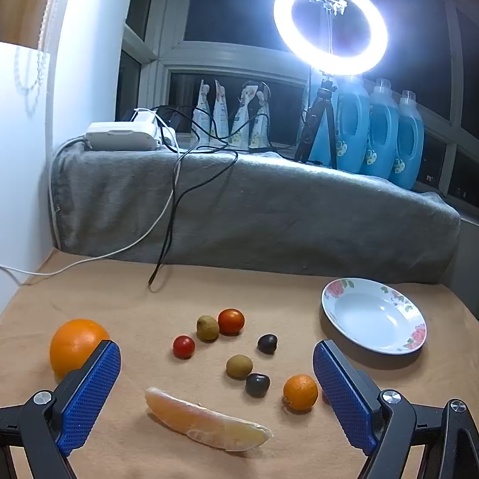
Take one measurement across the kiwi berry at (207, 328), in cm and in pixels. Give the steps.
Actual size ≈ 3.3 cm
Edge pixels: (207, 315), (207, 342)
Size in the image = 342 − 315 = 27 px
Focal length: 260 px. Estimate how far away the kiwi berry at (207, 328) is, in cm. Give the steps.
Distance from the camera = focal length × actual size ÷ size in the image = 260 × 3.3 ÷ 27 = 31.8 cm
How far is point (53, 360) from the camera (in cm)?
20.7
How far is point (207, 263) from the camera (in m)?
0.458
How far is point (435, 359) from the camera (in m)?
0.276
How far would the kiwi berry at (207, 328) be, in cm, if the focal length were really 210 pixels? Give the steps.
Distance from the camera = focal length × actual size ÷ size in the image = 210 × 3.3 ÷ 27 = 25.7 cm
